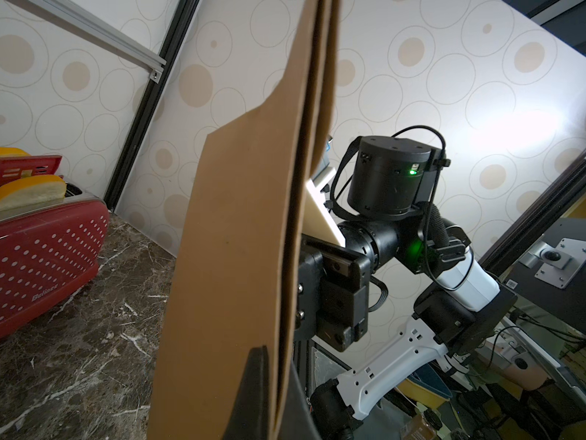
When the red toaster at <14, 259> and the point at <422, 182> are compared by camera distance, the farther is the red toaster at <14, 259>.
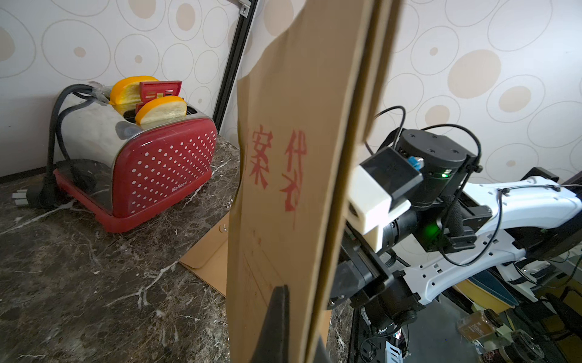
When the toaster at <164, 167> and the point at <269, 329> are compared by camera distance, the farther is the toaster at <164, 167>.
